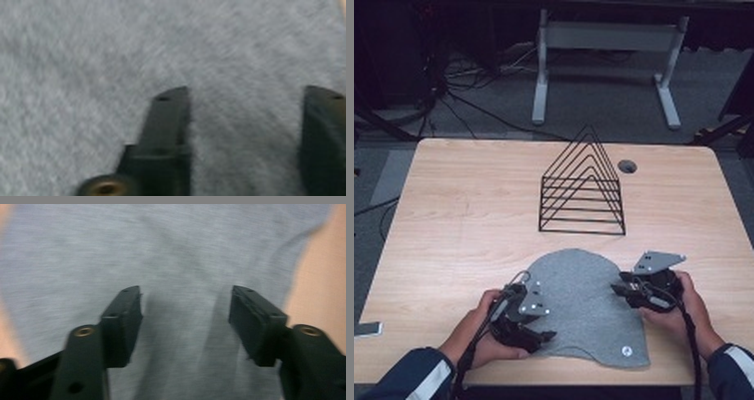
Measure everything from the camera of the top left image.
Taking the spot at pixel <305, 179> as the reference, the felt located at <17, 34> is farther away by 2.0 inches.
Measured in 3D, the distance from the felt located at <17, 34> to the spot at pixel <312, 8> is 4.0 inches.
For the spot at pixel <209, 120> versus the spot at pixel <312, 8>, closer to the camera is the spot at pixel <209, 120>.
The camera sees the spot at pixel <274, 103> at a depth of 5.0 inches.
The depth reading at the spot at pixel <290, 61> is 5.3 inches.
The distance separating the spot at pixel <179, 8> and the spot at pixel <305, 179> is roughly 3.1 inches.
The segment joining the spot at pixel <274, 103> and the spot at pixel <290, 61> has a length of 0.7 inches.
